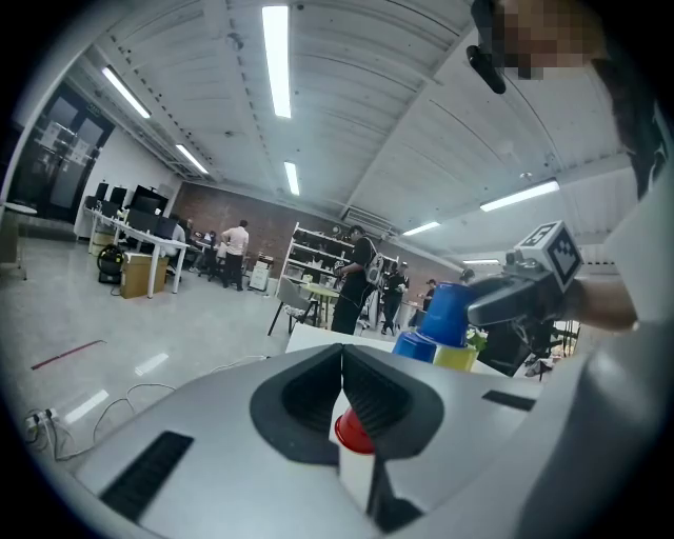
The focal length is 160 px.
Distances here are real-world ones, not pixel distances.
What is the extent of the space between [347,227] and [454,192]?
293.2 cm

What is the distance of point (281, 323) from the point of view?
2300 millimetres

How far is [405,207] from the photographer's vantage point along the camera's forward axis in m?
3.299

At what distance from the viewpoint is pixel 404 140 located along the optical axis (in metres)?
1.644

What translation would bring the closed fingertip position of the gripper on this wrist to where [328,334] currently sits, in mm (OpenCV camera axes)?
(-45, 169, 403)

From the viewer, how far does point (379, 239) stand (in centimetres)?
441.5

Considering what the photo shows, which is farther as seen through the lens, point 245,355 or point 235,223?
point 235,223

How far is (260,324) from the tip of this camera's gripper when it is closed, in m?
2.308

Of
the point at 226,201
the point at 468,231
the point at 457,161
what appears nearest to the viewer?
the point at 457,161

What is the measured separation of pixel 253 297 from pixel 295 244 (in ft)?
5.250

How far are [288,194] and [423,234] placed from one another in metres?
4.034

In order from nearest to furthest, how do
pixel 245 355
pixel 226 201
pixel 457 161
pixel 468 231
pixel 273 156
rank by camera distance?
pixel 245 355 < pixel 457 161 < pixel 273 156 < pixel 468 231 < pixel 226 201

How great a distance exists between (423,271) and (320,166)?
3986 millimetres

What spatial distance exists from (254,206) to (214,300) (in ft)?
10.004

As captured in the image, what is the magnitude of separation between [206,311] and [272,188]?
327.9 cm

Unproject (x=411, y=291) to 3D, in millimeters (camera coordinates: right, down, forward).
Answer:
(2156, 675, 4499)

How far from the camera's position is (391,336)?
3.241 meters

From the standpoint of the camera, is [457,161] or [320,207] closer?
[457,161]

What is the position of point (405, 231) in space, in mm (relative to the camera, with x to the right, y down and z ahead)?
(1706, -960, 3836)

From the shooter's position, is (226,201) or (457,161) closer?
(457,161)

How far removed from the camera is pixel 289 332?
2.062 m

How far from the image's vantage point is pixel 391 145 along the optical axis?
1658mm

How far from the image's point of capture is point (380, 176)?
8.324ft

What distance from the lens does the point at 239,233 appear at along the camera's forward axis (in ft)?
9.822

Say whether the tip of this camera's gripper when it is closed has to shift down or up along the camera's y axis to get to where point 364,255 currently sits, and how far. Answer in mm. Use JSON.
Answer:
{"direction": "up", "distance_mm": 175}

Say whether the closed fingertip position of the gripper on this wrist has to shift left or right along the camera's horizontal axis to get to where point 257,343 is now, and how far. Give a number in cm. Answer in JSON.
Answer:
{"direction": "left", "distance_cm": 89.9}

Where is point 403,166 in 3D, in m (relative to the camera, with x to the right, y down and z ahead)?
(1.008, -1.589, 2.136)
